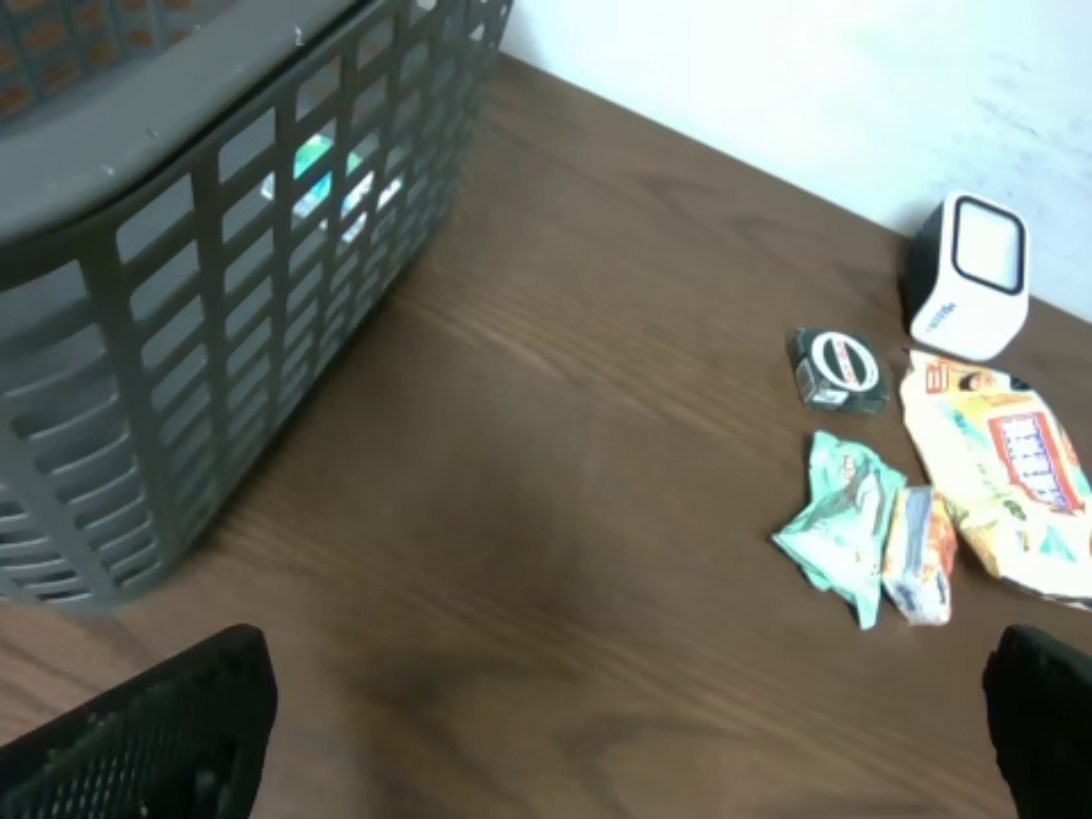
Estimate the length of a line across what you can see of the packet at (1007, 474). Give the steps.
Actual size ≈ 19.3 cm
Edge pixels: (950, 359), (1072, 604)
Size in pixels = sqrt((1072 - 950)^2 + (604 - 359)^2) = 274 px
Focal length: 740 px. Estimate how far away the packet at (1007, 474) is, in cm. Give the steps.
Distance from the camera = focal length * actual size / size in pixels = 740 * 19.3 / 274 = 52.1 cm
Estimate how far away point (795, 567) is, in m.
0.462
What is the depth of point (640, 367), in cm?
51.7
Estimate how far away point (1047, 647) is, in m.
0.083
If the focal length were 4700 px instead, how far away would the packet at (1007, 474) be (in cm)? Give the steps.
Distance from the camera = focal length * actual size / size in pixels = 4700 * 19.3 / 274 = 331.1 cm
